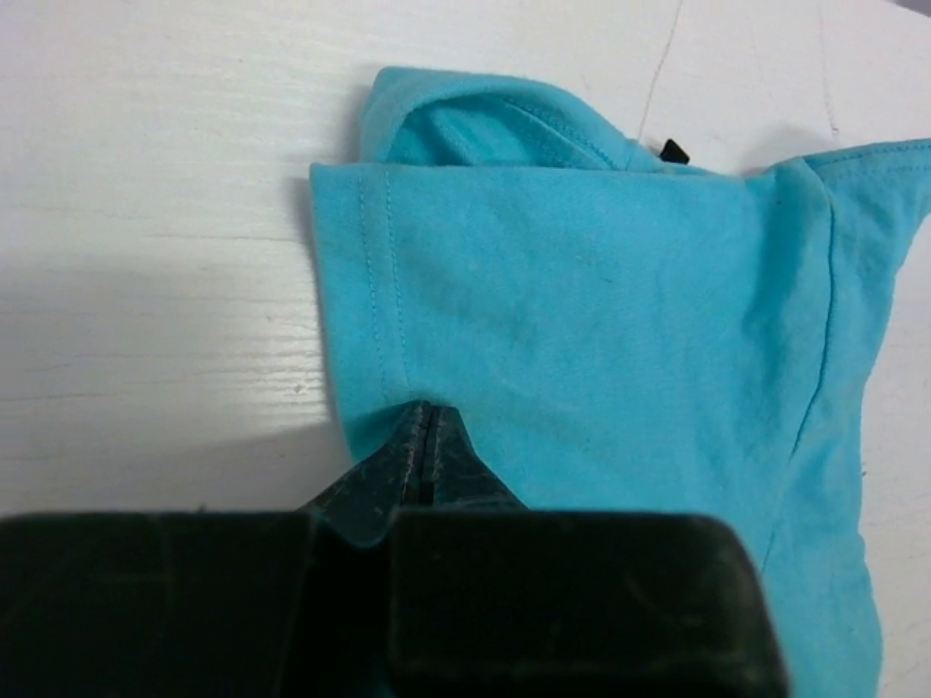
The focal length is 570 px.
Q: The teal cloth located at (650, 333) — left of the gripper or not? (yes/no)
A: no
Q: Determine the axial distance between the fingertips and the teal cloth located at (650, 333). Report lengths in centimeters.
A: 3.7 centimeters
